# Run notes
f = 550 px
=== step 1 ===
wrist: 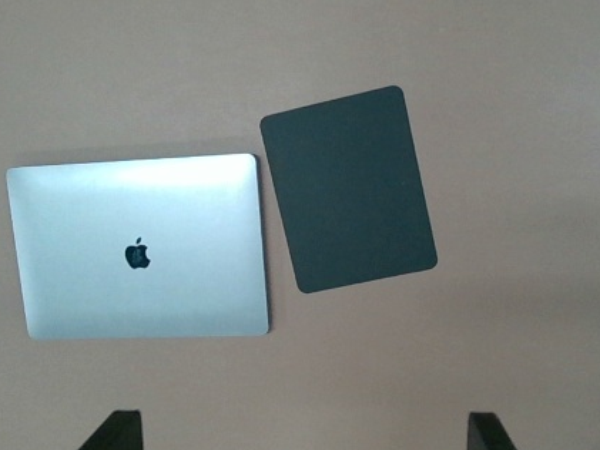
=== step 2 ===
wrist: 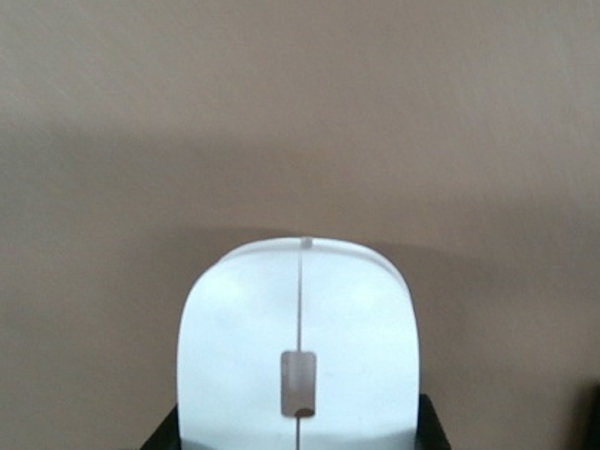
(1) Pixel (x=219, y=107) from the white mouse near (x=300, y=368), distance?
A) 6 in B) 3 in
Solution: B
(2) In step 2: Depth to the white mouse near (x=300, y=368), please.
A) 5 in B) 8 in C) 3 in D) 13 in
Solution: A
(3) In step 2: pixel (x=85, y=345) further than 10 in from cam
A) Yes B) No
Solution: B
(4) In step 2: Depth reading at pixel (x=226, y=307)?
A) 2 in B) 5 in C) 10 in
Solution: B
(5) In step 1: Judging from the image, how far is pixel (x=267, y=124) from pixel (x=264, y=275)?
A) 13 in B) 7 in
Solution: B
